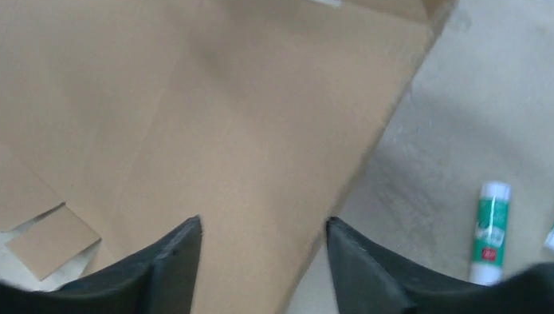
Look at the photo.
<question>distance camera the green-and-white glue stick located at (x=491, y=232)</question>
<answer>250 mm</answer>
<question>Which one is closer to the lens, point (x=255, y=53) or point (x=348, y=73), in this image?</question>
<answer>point (x=348, y=73)</answer>
<question>In this picture, how far from the camera is point (x=261, y=230)?</question>
<answer>219 mm</answer>
<question>What's the distance from my viewpoint to point (x=58, y=55)?</question>
<answer>318 mm</answer>
<question>What's the distance from my viewpoint to point (x=111, y=136)?</question>
<answer>292 mm</answer>
<question>How far back from the lens is point (x=92, y=280)?</question>
<answer>78 mm</answer>
<question>Point (x=92, y=280) from point (x=255, y=53), distance?</question>
<answer>184 mm</answer>
